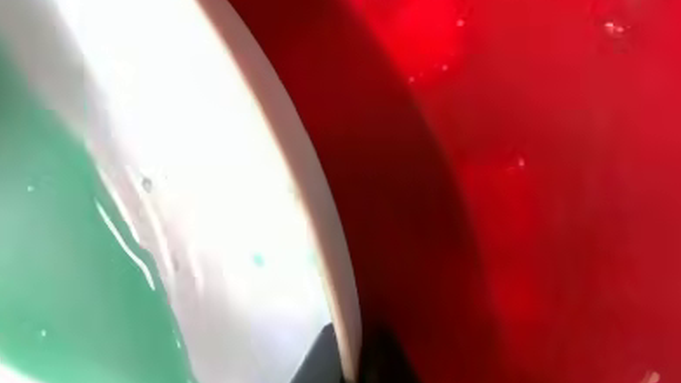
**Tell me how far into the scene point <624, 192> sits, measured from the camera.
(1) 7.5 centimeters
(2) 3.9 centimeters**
(1) 7.5 centimeters

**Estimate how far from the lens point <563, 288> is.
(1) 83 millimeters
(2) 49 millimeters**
(1) 83 millimeters

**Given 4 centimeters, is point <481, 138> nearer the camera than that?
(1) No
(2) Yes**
(1) No

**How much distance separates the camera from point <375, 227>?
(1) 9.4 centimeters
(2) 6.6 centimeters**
(1) 9.4 centimeters

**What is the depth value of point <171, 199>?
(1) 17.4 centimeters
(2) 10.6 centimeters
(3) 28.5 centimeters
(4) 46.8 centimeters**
(2) 10.6 centimeters

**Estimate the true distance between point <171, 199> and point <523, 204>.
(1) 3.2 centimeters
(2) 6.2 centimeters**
(2) 6.2 centimeters

